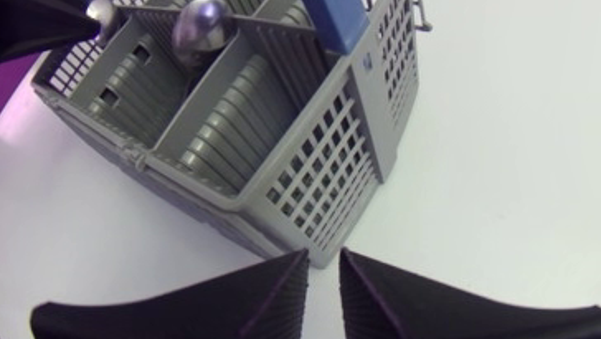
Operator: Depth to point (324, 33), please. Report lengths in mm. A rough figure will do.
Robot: about 132 mm
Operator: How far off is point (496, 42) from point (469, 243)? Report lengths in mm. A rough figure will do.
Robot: about 158 mm
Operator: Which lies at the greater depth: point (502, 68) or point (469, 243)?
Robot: point (502, 68)
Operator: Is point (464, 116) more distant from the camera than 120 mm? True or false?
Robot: true
